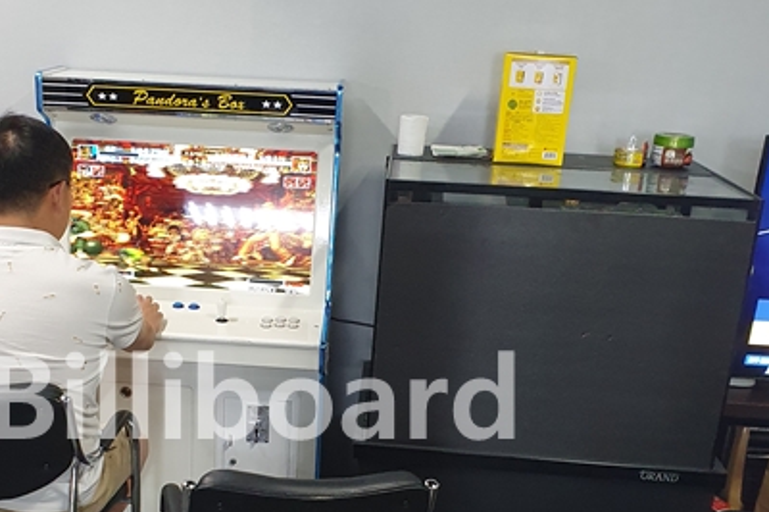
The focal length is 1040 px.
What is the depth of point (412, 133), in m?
2.73
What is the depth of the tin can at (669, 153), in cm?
265.6
